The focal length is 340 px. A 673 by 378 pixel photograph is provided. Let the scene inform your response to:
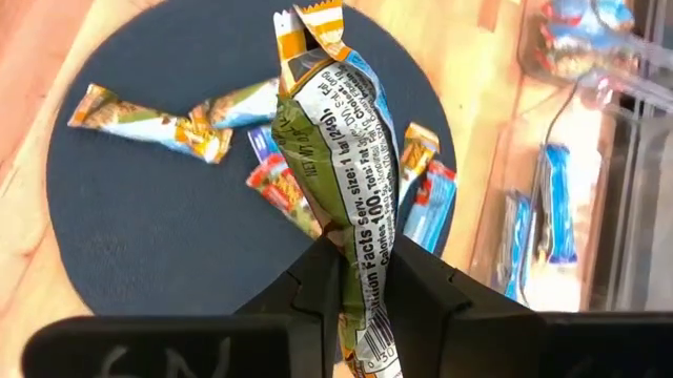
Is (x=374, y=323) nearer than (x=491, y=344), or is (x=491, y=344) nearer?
(x=491, y=344)

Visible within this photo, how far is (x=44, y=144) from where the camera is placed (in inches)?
11.49

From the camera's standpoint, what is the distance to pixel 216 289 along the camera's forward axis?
0.982 ft

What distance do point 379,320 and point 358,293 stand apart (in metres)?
0.01

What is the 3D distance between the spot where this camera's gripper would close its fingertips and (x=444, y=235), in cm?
26.1

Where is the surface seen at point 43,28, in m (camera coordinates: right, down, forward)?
(-0.261, -0.141, 0.305)

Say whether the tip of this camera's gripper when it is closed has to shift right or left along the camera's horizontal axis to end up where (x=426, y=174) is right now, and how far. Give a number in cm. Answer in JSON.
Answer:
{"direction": "right", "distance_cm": 8.0}

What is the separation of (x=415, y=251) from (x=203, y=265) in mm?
259

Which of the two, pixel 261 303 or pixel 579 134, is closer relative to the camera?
pixel 261 303

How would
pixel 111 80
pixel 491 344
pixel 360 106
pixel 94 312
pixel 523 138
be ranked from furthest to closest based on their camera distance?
pixel 523 138
pixel 111 80
pixel 94 312
pixel 360 106
pixel 491 344

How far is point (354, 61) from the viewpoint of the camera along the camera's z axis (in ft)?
0.25

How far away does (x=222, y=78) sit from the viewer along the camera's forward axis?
0.33 meters

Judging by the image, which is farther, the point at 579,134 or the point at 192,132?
the point at 579,134

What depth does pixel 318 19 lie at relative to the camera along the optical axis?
0.260 ft

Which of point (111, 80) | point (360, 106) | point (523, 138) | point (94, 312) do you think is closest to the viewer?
point (360, 106)

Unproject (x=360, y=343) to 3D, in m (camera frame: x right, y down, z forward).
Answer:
(0.007, 0.044, 0.096)

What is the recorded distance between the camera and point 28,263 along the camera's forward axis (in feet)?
0.91

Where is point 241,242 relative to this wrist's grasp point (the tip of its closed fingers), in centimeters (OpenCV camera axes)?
(-9.4, 3.2, 20.0)

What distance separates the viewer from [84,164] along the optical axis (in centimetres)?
29.3

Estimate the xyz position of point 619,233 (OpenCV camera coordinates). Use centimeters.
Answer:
(32.1, 5.4, 38.0)

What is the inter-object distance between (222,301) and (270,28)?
0.872ft

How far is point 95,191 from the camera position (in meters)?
0.29

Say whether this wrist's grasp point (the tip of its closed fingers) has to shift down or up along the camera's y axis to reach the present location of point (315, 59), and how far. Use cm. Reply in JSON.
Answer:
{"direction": "up", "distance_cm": 4.8}

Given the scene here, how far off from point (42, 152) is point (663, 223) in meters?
0.65

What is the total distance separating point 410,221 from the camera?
33.0 cm

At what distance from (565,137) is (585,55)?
0.10 m

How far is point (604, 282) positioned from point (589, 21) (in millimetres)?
298
